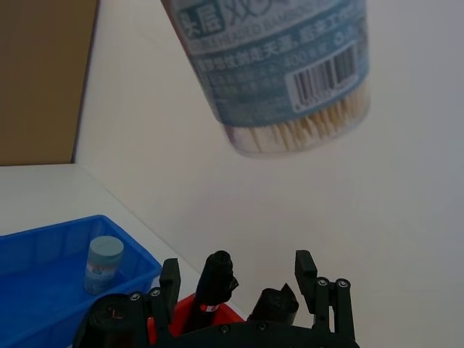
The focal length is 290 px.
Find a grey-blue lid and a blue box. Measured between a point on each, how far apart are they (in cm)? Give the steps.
Grey-blue lid: at (105, 250), depth: about 43.0 cm
Blue box: at (46, 301), depth: about 41.7 cm
Difference across the image: about 11.0 cm
Depth difference = 43.0 - 41.7 = 1.3 cm
Straight-line distance = sqrt(difference across the image^2 + depth difference^2) = sqrt(11.0^2 + 1.3^2) = 11.1 cm
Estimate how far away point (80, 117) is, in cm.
79.6
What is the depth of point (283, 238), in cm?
46.8
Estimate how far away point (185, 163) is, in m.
0.58
